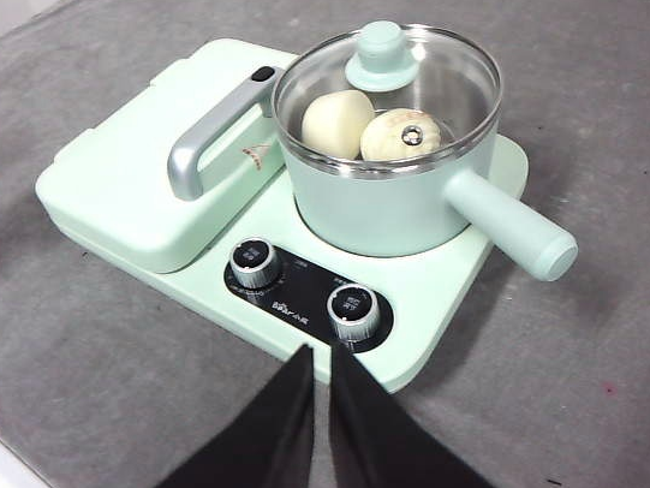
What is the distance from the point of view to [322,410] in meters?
0.38

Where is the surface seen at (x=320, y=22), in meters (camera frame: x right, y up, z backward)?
(-0.007, 0.300, -0.727)

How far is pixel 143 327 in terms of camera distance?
0.45 m

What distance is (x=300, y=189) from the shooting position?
0.38 metres

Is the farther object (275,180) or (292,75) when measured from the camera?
(275,180)

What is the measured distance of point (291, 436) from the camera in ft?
0.28

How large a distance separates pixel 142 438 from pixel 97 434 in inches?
1.34

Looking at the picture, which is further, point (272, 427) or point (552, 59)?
point (552, 59)

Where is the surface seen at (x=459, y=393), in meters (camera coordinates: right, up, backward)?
(0.092, -0.103, -0.376)

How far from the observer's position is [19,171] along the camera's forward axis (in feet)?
1.98

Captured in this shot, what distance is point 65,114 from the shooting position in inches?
26.10

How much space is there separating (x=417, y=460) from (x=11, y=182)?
25.03 inches

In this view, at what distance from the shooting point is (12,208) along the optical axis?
0.56 meters

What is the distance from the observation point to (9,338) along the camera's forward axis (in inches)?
18.00

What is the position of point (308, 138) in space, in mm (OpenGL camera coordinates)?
(-12, 77, -393)

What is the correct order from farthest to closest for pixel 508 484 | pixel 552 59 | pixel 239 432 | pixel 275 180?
pixel 552 59 → pixel 275 180 → pixel 508 484 → pixel 239 432

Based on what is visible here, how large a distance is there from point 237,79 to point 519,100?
29.1 cm

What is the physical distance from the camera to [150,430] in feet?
1.27

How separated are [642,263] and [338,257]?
236 mm

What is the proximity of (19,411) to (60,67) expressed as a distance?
512 mm

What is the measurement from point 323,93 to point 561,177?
236 millimetres

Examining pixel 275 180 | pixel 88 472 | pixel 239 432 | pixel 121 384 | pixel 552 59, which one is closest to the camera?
pixel 239 432

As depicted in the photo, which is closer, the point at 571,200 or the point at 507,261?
the point at 507,261
